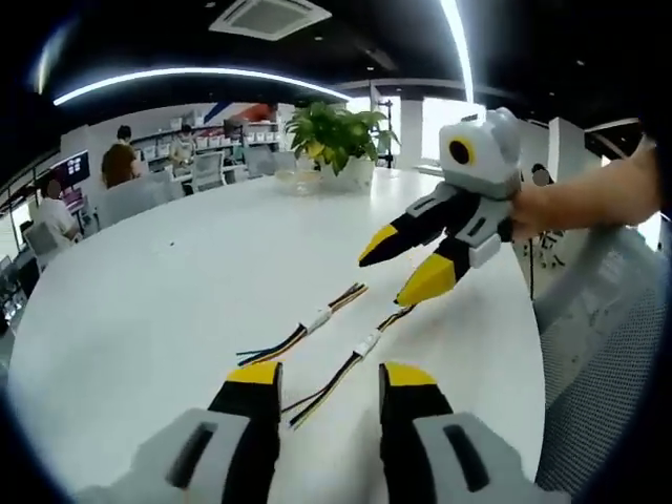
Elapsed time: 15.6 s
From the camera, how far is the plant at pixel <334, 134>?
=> roughly 62.4 centimetres
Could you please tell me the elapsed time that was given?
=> 15.6 s
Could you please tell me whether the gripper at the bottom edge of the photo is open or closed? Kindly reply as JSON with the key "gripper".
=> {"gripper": "open"}
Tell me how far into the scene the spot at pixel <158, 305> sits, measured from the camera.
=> roughly 20.7 centimetres
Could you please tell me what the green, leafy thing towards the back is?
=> A potted plant
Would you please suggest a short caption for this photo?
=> Handheld grippers and wire connectors on a white table
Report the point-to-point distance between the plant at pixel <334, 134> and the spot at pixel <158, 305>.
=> roughly 65.5 centimetres
